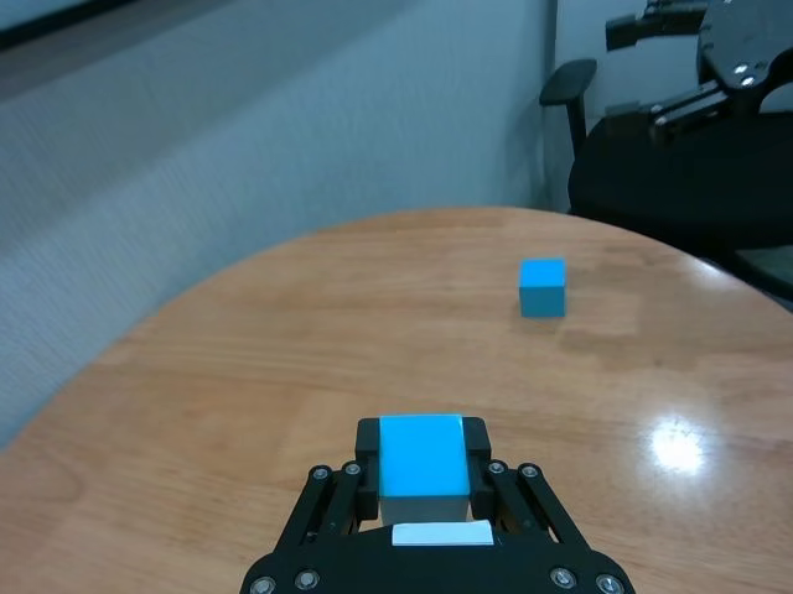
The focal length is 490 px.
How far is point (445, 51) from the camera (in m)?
0.832
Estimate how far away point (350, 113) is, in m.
0.670
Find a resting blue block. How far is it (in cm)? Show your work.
Pixel: (543, 277)
Edges: (542, 259), (542, 317)
Span in the image = 317 − 259 = 58 px
True span ≈ 4.1 cm
Distance from the camera = focal length × true span ÷ span in the image = 490 × 4.1 ÷ 58 = 34.6 cm
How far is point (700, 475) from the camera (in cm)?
24.3
